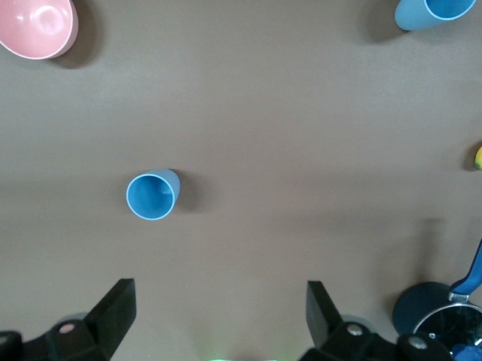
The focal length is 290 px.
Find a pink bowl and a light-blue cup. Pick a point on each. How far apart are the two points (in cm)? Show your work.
Pink bowl: pixel (39, 29), depth ~ 49.8 cm
Light-blue cup: pixel (153, 192), depth ~ 55.3 cm
Gap in the image plane ~ 33.5 cm
Depth gap = 55.3 - 49.8 = 5.5 cm
Distance = sqrt(gap in the image plane**2 + depth gap**2) = sqrt(33.5**2 + 5.5**2) = 33.9 cm
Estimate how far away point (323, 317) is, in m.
0.116
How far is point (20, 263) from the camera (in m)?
0.614
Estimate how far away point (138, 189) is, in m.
0.505
